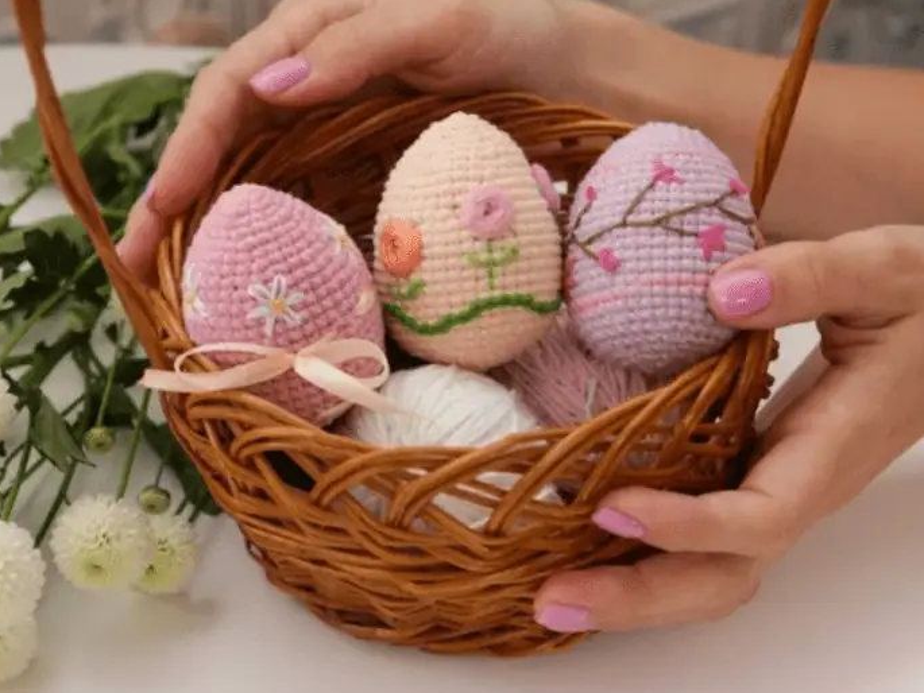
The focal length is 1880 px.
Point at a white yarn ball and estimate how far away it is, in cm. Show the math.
Pixel: (443, 425)
Edge pixels: (348, 414), (556, 491)
Span in the image = sqrt((556 - 348)^2 + (491 - 414)^2) = 222 px
Actual span ≈ 6.5 cm
Distance = focal length * actual span / span in the image = 1880 * 6.5 / 222 = 55.0 cm
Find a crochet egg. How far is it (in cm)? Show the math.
Pixel: (466, 246)
Edge pixels: (460, 113), (471, 370)
Span in the image = sqrt((471 - 460)^2 + (370 - 113)^2) = 257 px
Actual span ≈ 7.8 cm
Distance = focal length * actual span / span in the image = 1880 * 7.8 / 257 = 57.1 cm
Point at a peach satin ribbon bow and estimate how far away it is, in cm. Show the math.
Pixel: (283, 362)
Edge pixels: (149, 370), (389, 370)
Span in the image = 389 - 149 = 240 px
Actual span ≈ 6.8 cm
Distance = focal length * actual span / span in the image = 1880 * 6.8 / 240 = 53.3 cm
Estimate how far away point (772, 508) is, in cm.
52.5
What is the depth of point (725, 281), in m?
0.534
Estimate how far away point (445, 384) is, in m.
0.556
